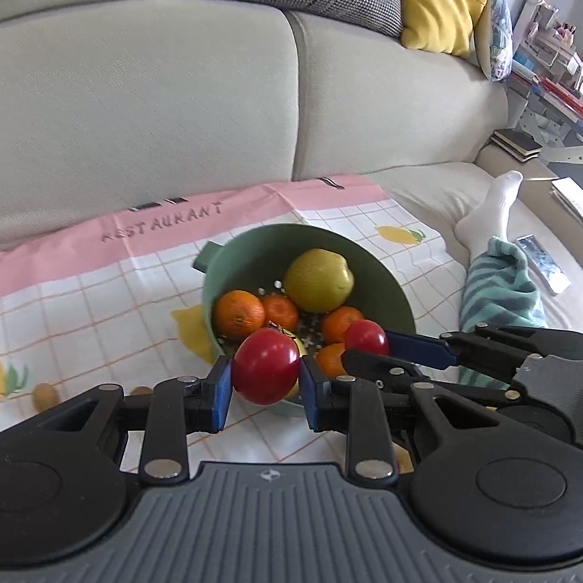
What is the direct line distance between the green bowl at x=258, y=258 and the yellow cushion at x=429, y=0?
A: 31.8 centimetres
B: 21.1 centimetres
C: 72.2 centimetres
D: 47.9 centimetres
C
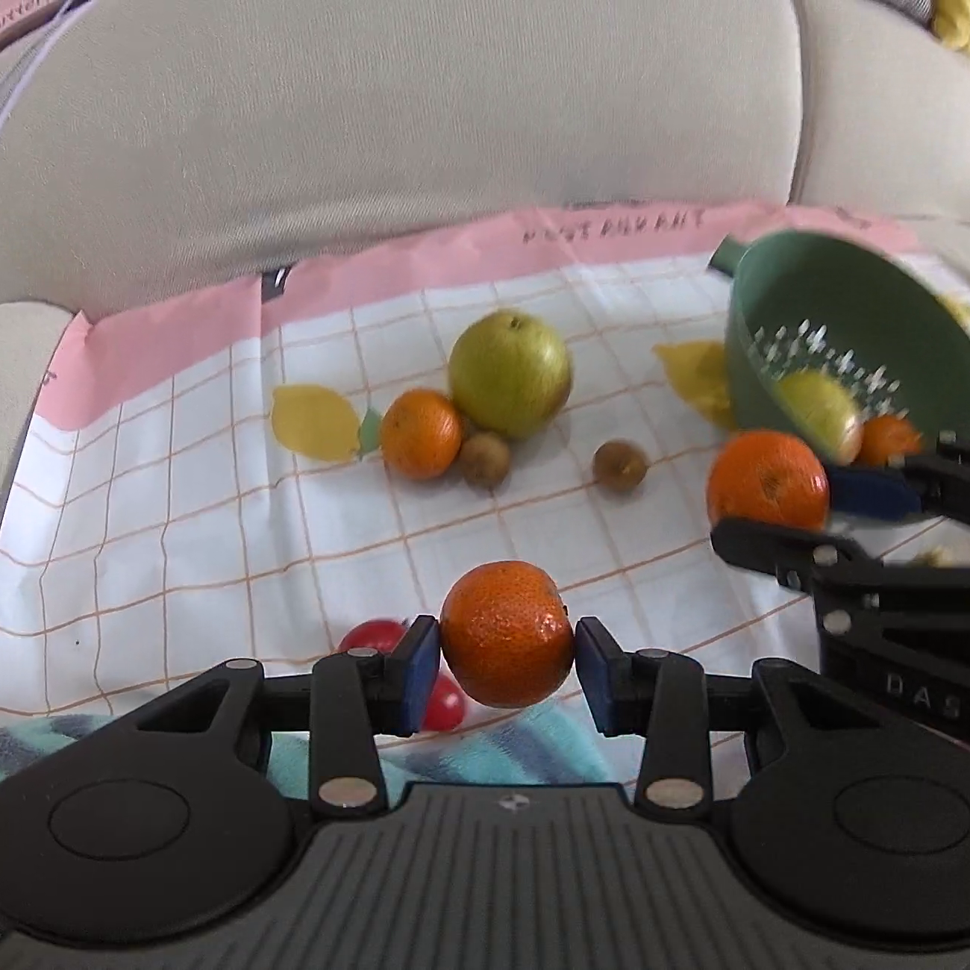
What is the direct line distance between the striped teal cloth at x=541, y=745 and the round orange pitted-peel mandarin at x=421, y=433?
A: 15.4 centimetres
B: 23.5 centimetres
A
